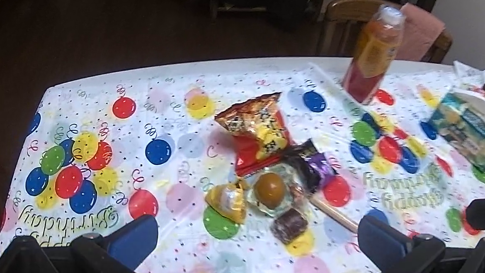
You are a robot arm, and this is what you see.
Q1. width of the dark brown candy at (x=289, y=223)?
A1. 0.044 meters

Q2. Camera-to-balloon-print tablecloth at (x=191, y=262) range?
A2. 0.338 meters

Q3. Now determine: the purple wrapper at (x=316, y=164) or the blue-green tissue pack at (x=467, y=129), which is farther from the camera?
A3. the blue-green tissue pack

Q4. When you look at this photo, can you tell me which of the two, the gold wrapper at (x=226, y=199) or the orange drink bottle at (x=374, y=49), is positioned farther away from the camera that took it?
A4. the orange drink bottle

